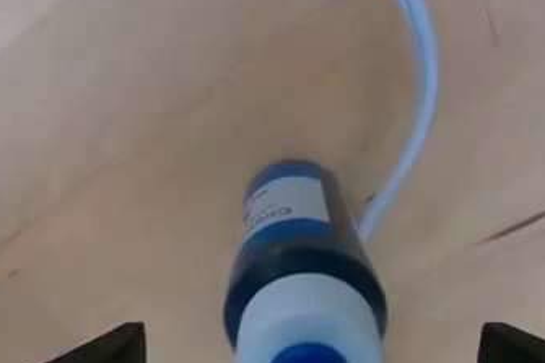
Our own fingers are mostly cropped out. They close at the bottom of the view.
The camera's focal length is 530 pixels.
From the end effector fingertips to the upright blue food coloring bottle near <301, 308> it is 0.020 metres.
